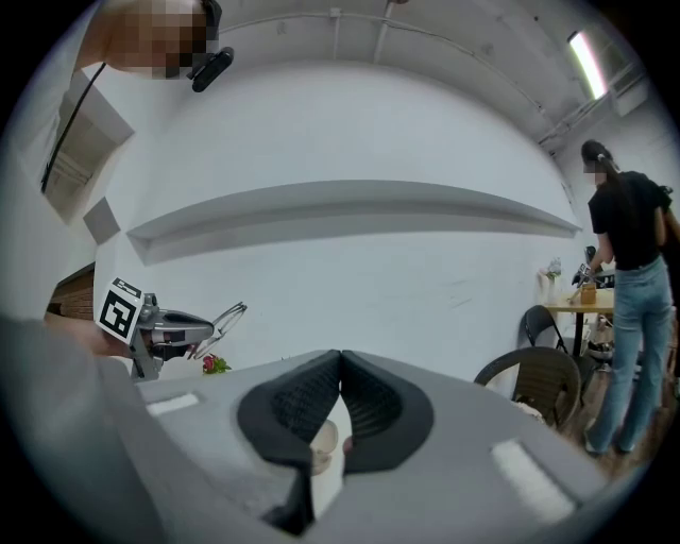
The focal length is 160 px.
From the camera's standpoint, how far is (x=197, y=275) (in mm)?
588

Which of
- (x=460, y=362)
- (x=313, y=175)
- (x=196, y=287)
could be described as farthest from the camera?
(x=460, y=362)

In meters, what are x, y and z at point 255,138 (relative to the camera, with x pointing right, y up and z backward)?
(-0.382, 0.589, -0.547)

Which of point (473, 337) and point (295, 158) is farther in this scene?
point (473, 337)

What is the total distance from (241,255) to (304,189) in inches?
14.92

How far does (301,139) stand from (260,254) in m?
0.519

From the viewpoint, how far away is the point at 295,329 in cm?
59.9

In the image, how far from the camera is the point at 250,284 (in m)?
0.607

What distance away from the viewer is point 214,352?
1.799 feet

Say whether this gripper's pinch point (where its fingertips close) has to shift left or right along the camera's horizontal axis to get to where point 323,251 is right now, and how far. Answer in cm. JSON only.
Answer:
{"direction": "left", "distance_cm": 6.6}

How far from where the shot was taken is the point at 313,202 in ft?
2.159

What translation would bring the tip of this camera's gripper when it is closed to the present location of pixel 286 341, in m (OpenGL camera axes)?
(-0.211, -0.230, -0.482)

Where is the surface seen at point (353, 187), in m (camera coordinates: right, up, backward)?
(0.047, 0.323, -0.584)

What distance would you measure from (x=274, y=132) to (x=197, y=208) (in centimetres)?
47.5

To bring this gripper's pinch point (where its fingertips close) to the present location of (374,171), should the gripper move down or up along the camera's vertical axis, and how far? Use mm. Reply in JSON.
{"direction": "up", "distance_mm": 433}

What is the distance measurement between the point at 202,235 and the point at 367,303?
2.699 feet

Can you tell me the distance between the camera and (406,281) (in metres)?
0.671

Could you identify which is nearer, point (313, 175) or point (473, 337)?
point (313, 175)

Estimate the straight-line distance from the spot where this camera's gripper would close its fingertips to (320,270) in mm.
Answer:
545

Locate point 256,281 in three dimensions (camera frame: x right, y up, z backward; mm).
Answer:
(-346, -44, -612)

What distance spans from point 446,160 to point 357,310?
841 mm

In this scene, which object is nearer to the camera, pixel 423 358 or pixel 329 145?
pixel 329 145

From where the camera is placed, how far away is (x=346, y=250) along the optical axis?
66.6cm

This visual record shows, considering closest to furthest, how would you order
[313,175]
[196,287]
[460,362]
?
[313,175], [196,287], [460,362]

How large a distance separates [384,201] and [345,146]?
11.79 inches

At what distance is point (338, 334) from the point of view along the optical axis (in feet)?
2.008

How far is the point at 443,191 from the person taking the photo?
2.071 feet
